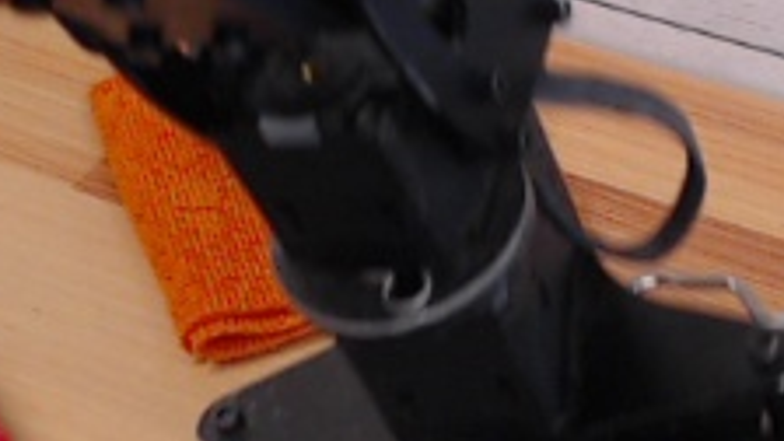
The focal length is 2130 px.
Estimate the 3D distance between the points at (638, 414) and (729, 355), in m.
0.02
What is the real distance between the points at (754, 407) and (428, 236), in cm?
8.0
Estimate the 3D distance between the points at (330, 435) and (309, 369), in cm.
1.5
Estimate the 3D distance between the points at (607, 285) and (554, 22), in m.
0.06
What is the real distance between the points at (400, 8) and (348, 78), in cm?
2.3
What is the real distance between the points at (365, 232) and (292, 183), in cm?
1.3
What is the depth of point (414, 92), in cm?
27.4
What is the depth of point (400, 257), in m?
0.30
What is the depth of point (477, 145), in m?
0.29
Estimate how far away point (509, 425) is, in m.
0.34
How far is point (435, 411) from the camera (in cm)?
33.5
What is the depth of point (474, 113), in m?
0.28
